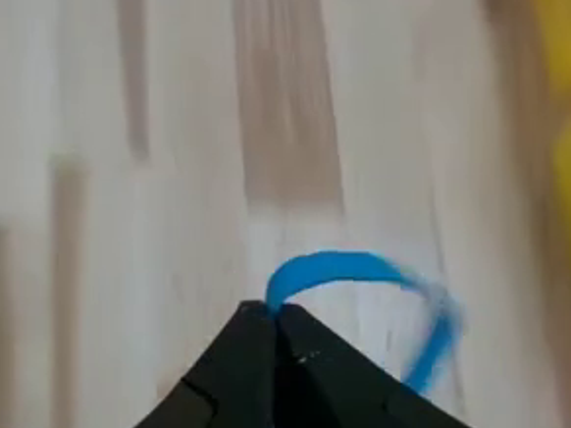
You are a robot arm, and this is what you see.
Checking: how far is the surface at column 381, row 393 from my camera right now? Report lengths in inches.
That's 2.9 in.
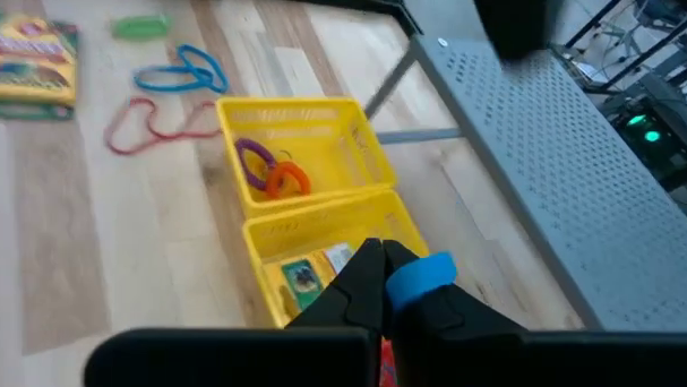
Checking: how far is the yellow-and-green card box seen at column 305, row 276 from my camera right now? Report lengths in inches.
That's 11.1 in.
